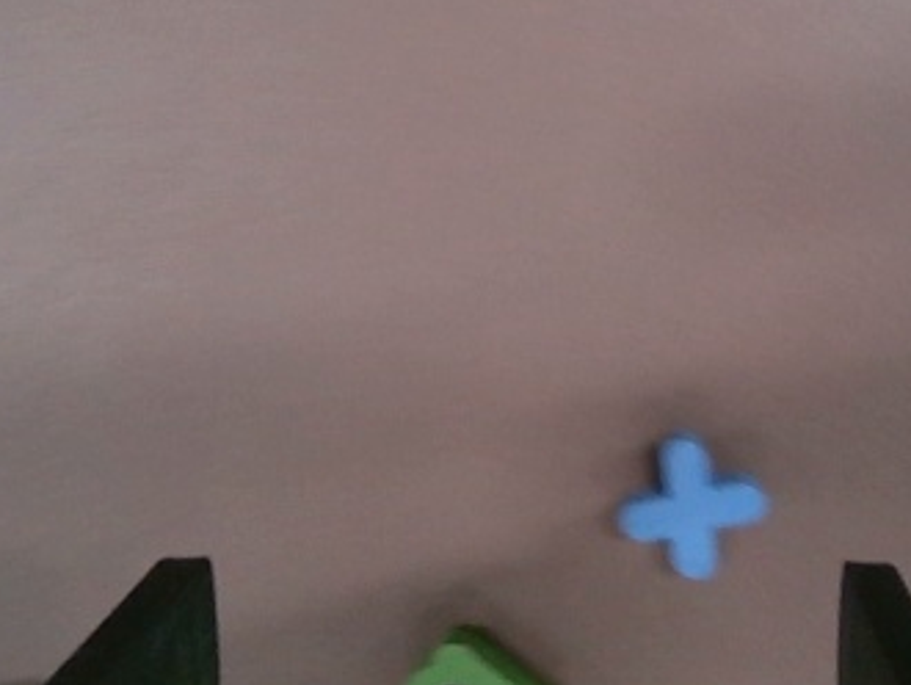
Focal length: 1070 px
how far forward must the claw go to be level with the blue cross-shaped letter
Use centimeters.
5.8
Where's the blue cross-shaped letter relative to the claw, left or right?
right
